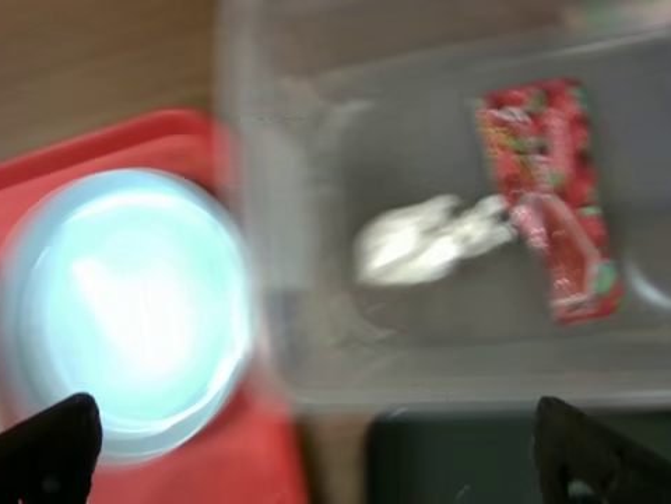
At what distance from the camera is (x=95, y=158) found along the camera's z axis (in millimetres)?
317

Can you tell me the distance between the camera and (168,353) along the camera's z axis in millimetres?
293

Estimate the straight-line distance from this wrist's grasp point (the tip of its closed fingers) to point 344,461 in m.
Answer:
0.198

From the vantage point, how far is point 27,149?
1.103ft

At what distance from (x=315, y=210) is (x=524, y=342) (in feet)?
0.474

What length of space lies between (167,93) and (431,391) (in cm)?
26.7

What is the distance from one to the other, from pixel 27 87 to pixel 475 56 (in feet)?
1.094

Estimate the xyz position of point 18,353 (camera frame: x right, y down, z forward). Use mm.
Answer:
(-219, 70, 302)

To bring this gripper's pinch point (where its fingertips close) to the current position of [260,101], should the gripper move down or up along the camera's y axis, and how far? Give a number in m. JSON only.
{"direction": "up", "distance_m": 0.102}

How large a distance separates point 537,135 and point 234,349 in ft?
0.708

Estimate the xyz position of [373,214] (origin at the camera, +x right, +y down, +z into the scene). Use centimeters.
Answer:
(2.3, -2.3, 28.1)

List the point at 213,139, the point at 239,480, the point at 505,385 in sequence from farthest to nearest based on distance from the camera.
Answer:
the point at 213,139 > the point at 239,480 > the point at 505,385

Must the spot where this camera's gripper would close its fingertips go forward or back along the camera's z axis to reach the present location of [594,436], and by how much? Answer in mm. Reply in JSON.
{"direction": "back", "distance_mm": 18}

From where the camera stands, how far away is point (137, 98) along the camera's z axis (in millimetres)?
322

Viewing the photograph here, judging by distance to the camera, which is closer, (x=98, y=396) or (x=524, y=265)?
(x=524, y=265)

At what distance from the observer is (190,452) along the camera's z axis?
285mm

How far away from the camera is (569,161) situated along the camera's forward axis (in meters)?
0.256

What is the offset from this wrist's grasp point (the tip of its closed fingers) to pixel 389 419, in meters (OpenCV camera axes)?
(0.036, 0.062, 0.170)

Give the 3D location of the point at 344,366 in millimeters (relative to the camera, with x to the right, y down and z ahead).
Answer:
(5, 69, 275)

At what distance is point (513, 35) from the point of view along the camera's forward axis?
269 millimetres

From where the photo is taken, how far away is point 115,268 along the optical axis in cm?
30.6

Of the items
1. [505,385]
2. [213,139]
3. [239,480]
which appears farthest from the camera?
[213,139]

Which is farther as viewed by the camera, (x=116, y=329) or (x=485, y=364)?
(x=116, y=329)

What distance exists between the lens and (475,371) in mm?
261

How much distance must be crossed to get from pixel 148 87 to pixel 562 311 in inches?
12.09

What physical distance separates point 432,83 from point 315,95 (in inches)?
2.90
